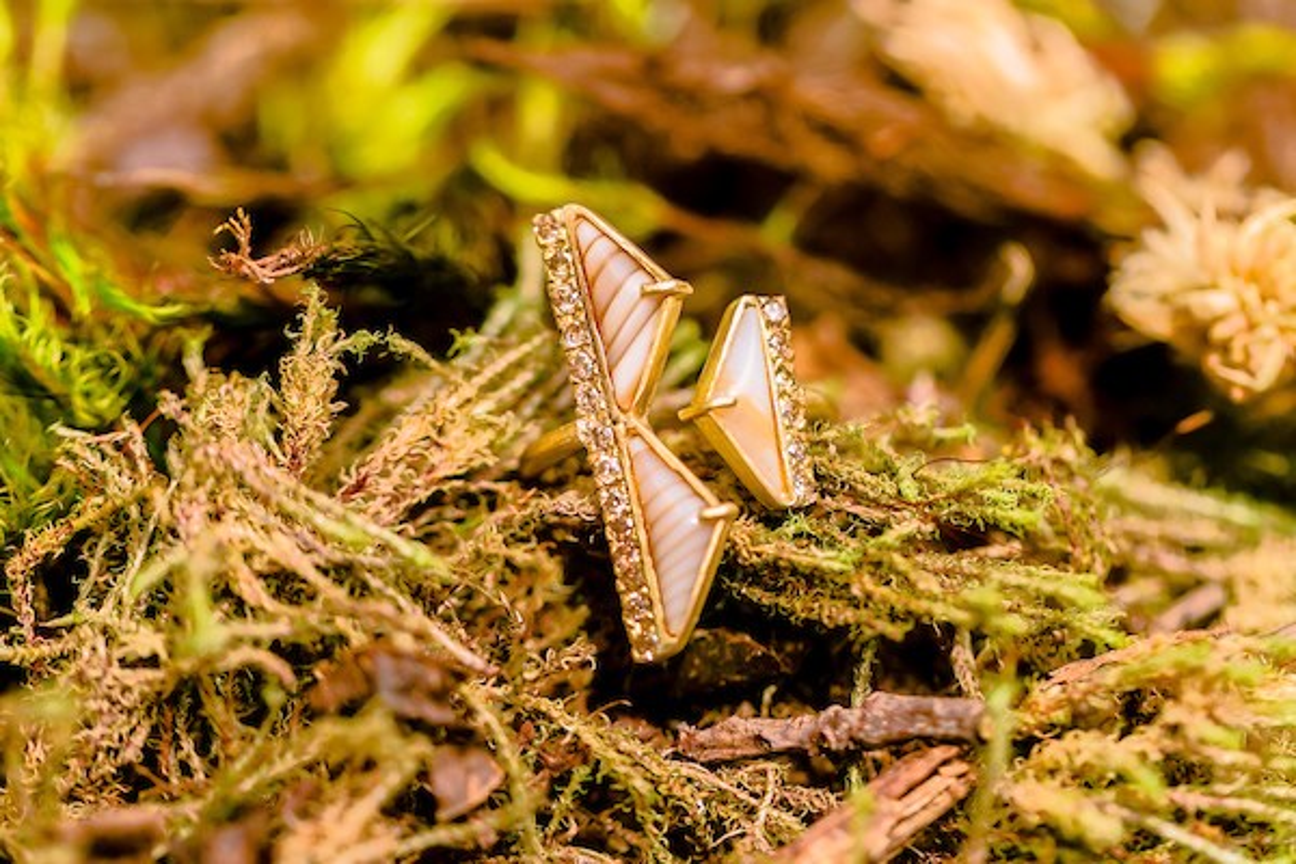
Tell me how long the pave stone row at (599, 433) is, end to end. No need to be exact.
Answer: 1 inch.
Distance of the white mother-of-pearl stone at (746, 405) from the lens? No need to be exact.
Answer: Close to 4 inches.
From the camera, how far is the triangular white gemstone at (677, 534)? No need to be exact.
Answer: Somewhere near 4 inches.
